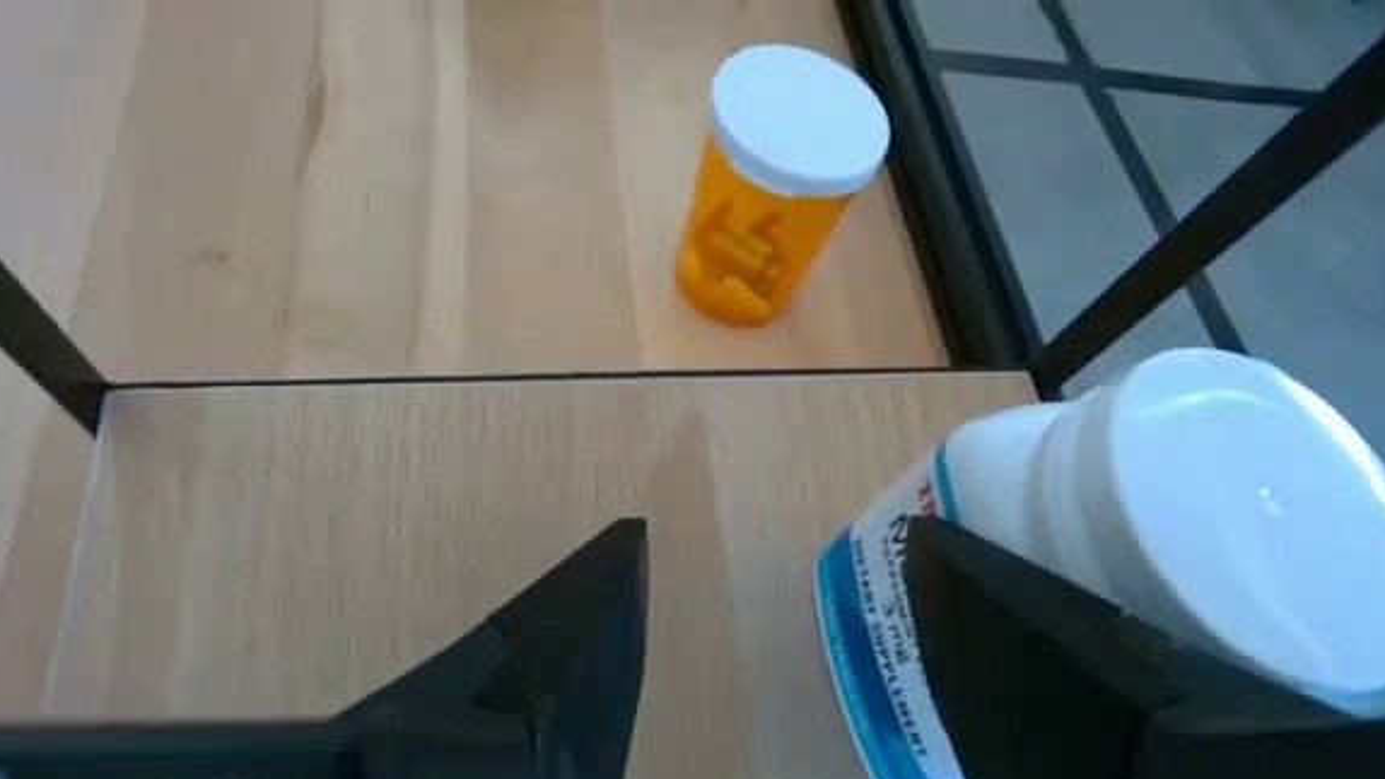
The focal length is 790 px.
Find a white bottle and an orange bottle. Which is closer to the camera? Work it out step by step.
White bottle: pixel (1188, 490), depth ≈ 7.7 cm
Orange bottle: pixel (797, 141), depth ≈ 18.3 cm
Depths: 7.7 < 18.3
Closer to the camera: white bottle
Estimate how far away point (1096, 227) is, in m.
1.61
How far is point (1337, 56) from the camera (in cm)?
221.9
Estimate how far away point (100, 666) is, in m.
0.12
